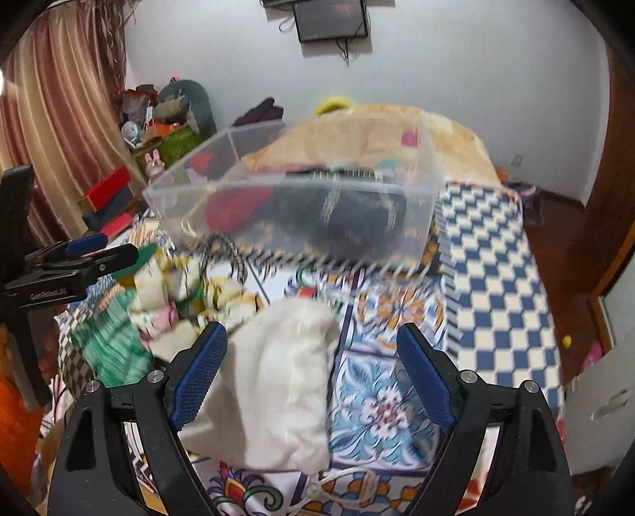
[request] How far is point (321, 260) to the white drawstring pouch near (282, 381)? Tell me briefly. If something is missing from the image, reply "absent".
[reply] Estimated: 106 mm.
[request] Give me the depth of point (217, 170). Tell me briefly.
[reply] Somewhere near 287 mm.
[request] Not the pixel distance, the real one: how far is point (462, 330) from point (505, 271)? Tell me briefly.
[reply] Straight line: 72 mm.
